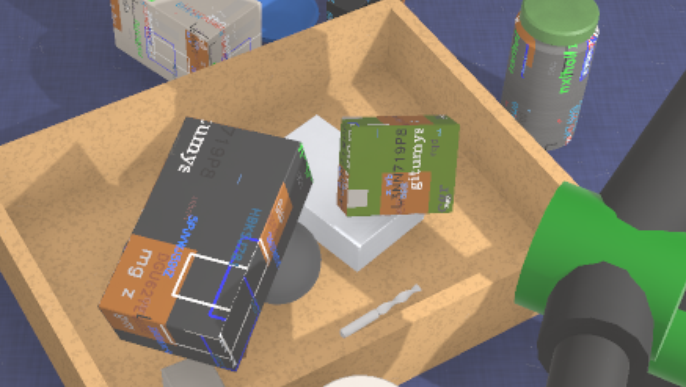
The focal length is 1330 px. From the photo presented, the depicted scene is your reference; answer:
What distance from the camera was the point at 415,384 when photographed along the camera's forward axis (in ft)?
3.22

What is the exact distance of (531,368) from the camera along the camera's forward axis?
994 millimetres

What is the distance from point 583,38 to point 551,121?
8.8 cm

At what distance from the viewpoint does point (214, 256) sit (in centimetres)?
91.1

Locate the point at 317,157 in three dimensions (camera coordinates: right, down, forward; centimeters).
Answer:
(-2.0, -2.9, 108.0)

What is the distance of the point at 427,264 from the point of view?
1.05 metres

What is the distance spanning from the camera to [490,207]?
1094mm

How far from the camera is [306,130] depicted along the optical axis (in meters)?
1.10

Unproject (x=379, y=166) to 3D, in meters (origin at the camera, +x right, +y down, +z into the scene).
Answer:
(0.027, -0.020, 1.009)

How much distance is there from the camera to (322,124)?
3.625 feet

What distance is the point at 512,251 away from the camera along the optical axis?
1.06 meters

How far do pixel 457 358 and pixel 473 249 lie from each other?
0.10 meters

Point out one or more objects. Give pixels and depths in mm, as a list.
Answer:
- box [397,165]: 1013 mm
- cube [190,386]: 928 mm
